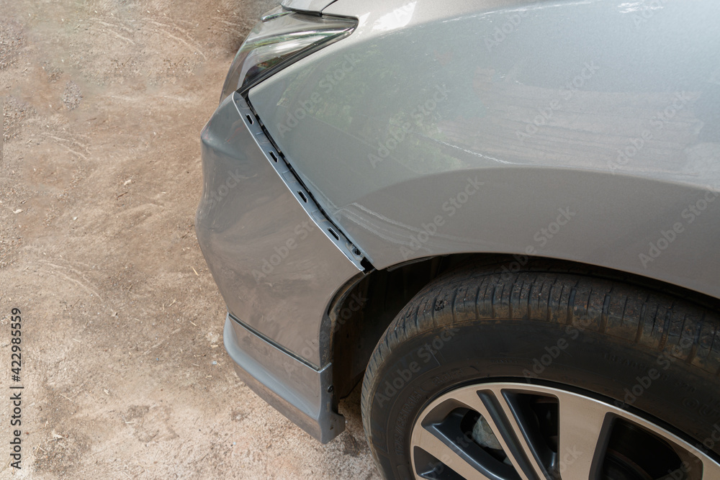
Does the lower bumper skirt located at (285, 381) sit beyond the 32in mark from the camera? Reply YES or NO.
YES
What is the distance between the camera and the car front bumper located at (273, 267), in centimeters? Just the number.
131.4
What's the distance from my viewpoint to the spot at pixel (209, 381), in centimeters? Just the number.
185.8
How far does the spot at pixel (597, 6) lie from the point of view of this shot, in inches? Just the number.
37.2
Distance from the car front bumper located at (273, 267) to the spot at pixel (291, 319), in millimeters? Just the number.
102
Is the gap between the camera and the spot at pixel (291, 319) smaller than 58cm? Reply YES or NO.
NO
